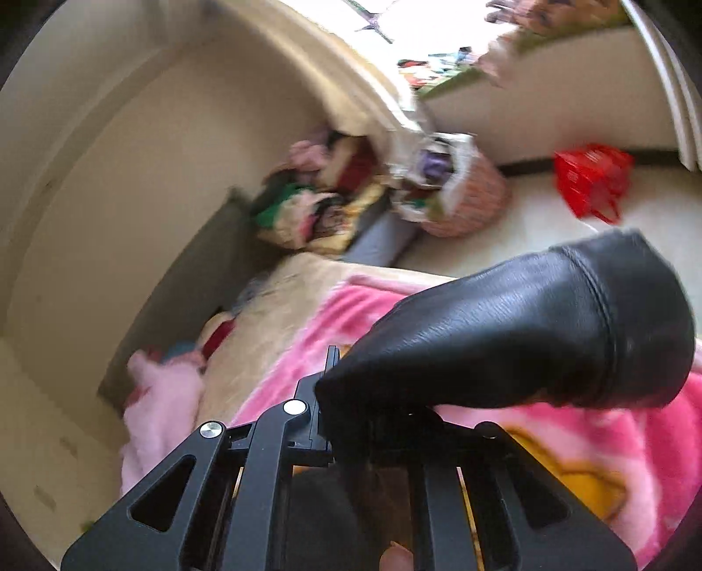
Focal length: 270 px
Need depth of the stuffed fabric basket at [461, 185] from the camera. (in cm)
109cm

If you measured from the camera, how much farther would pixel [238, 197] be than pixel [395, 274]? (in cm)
119cm

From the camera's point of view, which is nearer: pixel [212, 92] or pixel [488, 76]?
Pixel [488, 76]

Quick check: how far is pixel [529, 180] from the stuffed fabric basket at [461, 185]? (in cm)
55cm

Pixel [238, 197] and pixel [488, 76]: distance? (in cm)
179cm

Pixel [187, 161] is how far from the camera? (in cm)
174cm

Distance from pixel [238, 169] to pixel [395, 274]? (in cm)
190cm

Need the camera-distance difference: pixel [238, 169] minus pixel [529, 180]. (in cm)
74cm

